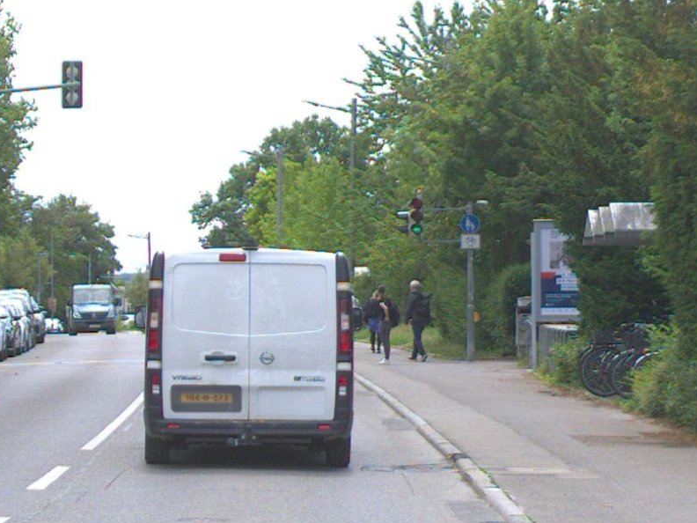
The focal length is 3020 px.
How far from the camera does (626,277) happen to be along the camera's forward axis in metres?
48.1

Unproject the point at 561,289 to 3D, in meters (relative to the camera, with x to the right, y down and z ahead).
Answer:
(4.21, 0.55, 59.74)

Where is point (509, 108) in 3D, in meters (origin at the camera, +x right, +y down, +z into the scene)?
(3.67, -3.45, 68.66)

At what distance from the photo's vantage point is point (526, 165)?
68.8 metres

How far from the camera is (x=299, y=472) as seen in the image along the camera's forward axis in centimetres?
2640

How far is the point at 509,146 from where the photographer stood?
68906 mm

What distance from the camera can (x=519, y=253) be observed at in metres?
70.3

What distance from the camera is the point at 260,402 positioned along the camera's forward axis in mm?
25453

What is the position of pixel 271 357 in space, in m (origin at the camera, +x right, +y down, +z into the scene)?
(-0.66, 0.81, 25.63)

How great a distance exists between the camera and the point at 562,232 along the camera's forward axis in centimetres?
5975

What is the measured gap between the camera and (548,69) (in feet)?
225

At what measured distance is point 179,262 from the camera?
83.8ft
